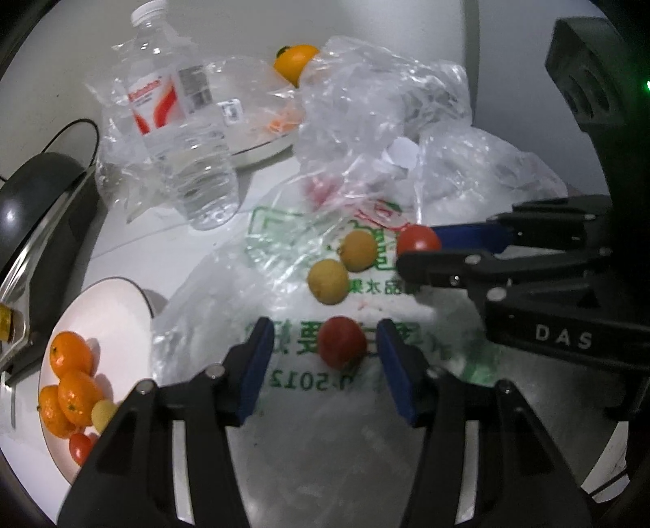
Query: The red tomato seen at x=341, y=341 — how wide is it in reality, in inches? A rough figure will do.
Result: 1 inch wide.
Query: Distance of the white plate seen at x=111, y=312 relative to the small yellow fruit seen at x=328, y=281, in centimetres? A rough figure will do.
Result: The distance is about 18 centimetres.
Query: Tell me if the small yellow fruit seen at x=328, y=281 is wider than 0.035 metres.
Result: No
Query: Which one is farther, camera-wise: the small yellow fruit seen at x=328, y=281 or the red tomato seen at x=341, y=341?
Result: The small yellow fruit.
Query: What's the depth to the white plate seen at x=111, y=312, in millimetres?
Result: It's roughly 147 millimetres from the lens.
